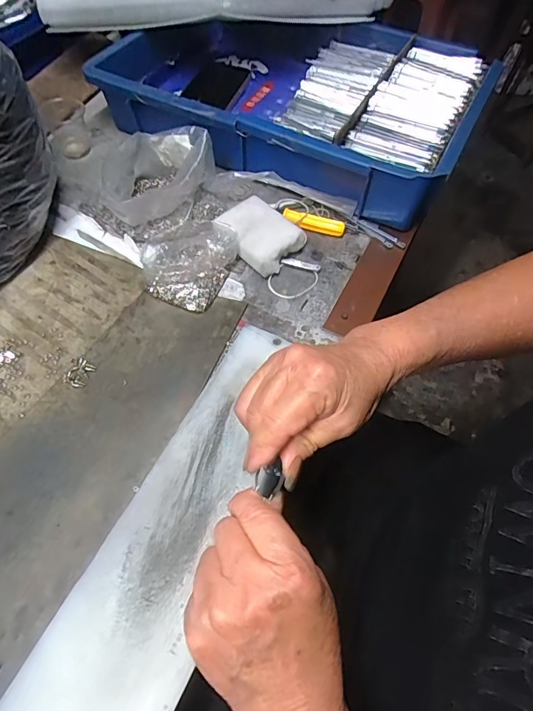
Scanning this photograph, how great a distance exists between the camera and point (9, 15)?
0.543m

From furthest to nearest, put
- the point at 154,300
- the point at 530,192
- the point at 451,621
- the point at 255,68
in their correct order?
the point at 530,192 > the point at 255,68 > the point at 154,300 > the point at 451,621

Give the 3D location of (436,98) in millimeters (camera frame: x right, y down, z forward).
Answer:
(191, -288, 476)

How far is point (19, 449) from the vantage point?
335 millimetres

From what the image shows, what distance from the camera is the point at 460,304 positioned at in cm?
30.5

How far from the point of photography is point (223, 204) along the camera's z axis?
0.474 meters

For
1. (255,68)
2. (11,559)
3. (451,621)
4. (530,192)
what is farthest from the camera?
(530,192)

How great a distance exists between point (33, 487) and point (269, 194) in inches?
14.91

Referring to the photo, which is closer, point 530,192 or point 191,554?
point 191,554

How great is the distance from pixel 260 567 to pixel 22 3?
28.60 inches

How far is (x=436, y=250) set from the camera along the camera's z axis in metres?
1.234

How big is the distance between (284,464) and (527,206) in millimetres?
1564

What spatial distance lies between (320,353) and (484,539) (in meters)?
0.129

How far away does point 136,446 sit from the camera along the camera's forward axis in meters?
0.339

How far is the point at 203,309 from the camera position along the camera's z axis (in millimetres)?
405

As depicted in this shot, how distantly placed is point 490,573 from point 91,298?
383 mm

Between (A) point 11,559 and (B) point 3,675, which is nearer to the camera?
(B) point 3,675

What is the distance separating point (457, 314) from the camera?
299 millimetres

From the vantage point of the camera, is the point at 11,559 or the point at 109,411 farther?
the point at 109,411

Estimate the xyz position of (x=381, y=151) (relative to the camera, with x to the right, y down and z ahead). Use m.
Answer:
(0.119, -0.211, 0.440)

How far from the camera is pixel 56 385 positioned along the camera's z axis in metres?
0.365

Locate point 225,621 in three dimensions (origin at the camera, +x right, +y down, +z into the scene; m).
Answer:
(-0.019, 0.124, 0.198)

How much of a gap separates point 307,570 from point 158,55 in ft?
2.097
